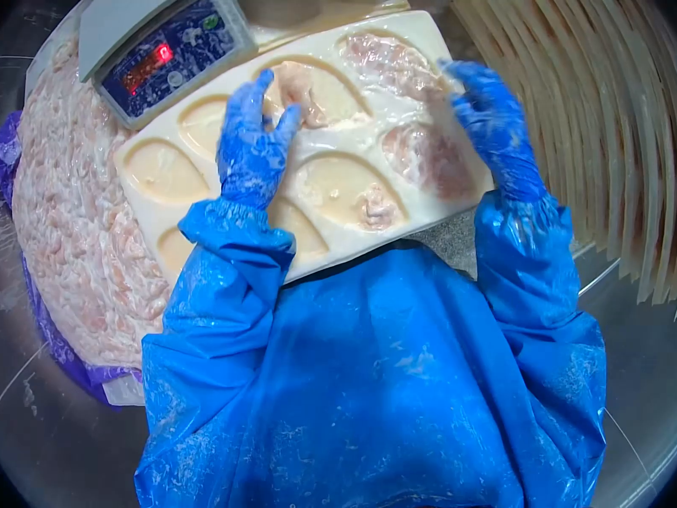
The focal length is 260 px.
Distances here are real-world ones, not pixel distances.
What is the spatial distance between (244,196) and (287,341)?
0.521ft

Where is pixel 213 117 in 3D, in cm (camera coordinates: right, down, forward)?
(-15.7, -17.0, 26.7)

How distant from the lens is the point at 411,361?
7.50 inches

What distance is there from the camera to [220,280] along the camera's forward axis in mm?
217

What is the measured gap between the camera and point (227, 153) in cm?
20.8

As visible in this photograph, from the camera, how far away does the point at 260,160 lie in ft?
0.69

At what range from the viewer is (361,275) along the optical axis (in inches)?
14.46

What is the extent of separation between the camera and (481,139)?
20.3cm

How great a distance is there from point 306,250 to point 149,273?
0.26 meters

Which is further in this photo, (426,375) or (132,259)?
(132,259)

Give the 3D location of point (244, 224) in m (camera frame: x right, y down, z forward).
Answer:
(-0.081, -0.025, 0.214)

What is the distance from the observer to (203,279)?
0.21 meters

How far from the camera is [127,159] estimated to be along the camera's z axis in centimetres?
26.5

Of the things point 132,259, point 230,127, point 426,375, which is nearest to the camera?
point 426,375

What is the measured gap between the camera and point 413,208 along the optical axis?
322mm

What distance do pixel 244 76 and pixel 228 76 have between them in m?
0.02

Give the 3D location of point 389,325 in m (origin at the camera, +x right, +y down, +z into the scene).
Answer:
(0.048, 0.068, 0.238)

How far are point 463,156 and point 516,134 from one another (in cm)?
12.2

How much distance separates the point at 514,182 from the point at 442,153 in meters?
0.12

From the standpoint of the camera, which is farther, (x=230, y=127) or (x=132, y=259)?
(x=132, y=259)

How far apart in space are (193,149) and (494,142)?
1.128 feet

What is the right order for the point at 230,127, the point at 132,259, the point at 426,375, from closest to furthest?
the point at 426,375
the point at 230,127
the point at 132,259
